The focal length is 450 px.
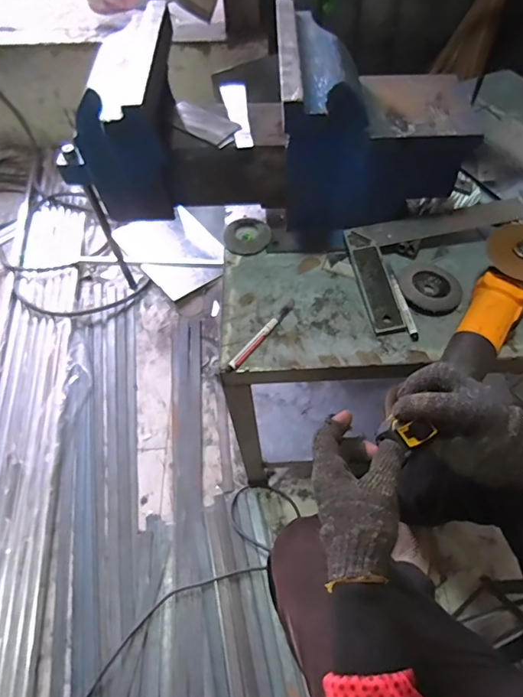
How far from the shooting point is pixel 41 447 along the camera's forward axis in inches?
43.84

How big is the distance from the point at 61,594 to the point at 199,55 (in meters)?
1.532

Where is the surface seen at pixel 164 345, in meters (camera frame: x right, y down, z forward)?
(-0.263, -0.011, 1.269)

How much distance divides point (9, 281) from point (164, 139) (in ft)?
3.311

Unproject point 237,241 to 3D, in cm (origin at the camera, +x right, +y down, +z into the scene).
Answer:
(-3.6, -17.0, 70.3)

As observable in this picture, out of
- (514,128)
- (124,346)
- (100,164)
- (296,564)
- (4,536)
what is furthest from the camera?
(124,346)

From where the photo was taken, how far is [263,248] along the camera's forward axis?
27.97 inches

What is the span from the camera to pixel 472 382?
0.437m

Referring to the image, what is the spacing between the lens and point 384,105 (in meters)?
0.588

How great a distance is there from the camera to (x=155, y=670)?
0.883 m

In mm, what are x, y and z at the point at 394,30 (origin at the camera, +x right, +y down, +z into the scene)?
(445, -1065, 1421)

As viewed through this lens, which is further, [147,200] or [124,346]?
[124,346]

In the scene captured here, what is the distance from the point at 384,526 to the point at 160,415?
84.7cm

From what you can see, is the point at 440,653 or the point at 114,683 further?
the point at 114,683

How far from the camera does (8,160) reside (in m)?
1.679

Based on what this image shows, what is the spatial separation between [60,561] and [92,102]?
902mm

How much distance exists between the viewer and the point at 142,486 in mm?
1073

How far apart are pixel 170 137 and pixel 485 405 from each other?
0.509m

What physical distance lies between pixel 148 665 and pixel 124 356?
0.698 metres

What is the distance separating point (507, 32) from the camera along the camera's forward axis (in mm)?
1315

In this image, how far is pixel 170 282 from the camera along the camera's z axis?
1385 millimetres

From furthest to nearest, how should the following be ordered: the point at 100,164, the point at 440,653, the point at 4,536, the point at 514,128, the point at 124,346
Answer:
the point at 124,346 → the point at 4,536 → the point at 514,128 → the point at 100,164 → the point at 440,653

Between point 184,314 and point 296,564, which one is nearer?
point 296,564
